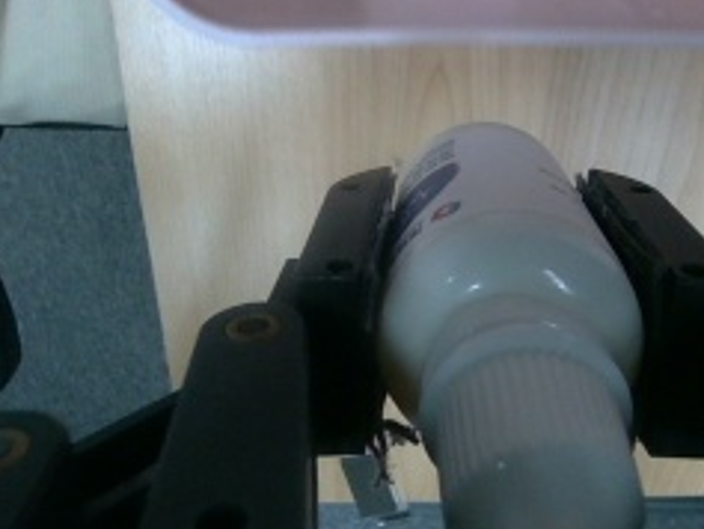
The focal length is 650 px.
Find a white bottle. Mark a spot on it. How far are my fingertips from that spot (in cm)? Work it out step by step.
Where the fingertips would meet: at (474, 245), depth ≈ 11.2 cm
White bottle: at (509, 337), depth ≈ 6.7 cm
Ahead = object depth - fingertip depth = 6.7 - 11.2 = -4.5 cm
Right of the fingertips ≈ 0.0 cm
Down from the fingertips ≈ 0.6 cm
Straight-line distance = sqrt(ahead^2 + right^2 + down^2) = sqrt((-4.5)^2 + 0.0^2 + 0.6^2) = 4.5 cm
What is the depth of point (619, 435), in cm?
6.1
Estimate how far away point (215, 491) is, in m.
0.05
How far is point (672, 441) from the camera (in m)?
0.08
